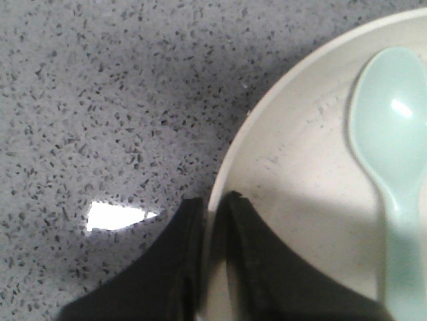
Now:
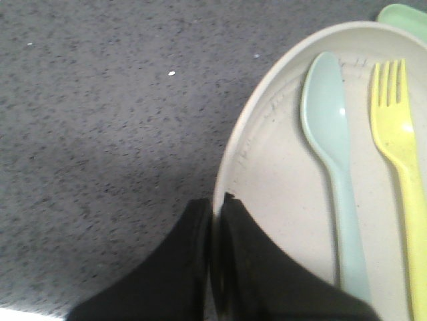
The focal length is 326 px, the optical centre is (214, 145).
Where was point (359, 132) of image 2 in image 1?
out of view
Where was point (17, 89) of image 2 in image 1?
out of view
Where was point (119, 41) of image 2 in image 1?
out of view
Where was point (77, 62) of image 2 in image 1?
out of view
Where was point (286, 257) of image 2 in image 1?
on the gripper
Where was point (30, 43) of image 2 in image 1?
out of view
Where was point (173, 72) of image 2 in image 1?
out of view
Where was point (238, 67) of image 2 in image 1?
out of view
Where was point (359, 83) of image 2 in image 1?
out of view
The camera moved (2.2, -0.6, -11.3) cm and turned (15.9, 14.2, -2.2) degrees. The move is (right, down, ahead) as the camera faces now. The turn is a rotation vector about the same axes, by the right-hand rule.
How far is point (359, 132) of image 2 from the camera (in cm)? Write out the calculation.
In image 1: out of view, so can't triangulate
Depth ≈ 18.7 cm
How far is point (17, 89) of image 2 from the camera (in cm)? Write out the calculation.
In image 1: out of view, so can't triangulate
Depth ≈ 24.7 cm
